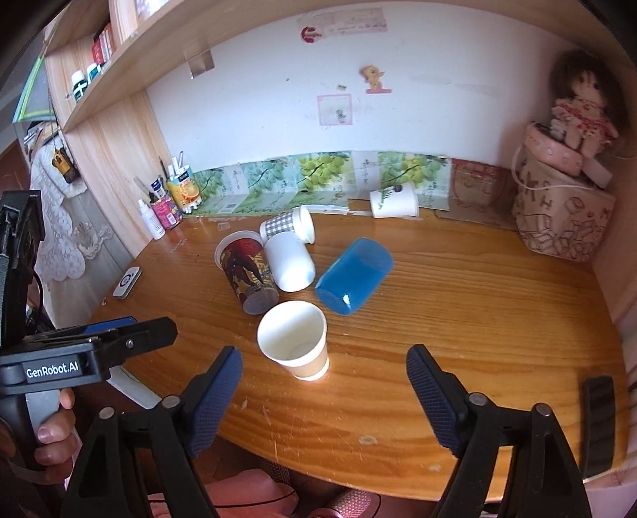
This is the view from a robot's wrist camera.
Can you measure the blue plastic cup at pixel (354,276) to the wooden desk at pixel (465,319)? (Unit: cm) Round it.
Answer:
From the blue plastic cup at pixel (354,276) to the wooden desk at pixel (465,319) it is 17cm.
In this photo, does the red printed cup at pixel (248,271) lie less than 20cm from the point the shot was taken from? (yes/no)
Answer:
No.
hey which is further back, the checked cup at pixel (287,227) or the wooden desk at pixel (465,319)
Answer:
Depth comparison of the checked cup at pixel (287,227) and the wooden desk at pixel (465,319): the farther is the checked cup.
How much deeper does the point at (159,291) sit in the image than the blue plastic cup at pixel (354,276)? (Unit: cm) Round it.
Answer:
The difference in camera distance, the point at (159,291) minus the blue plastic cup at pixel (354,276), is 14cm.
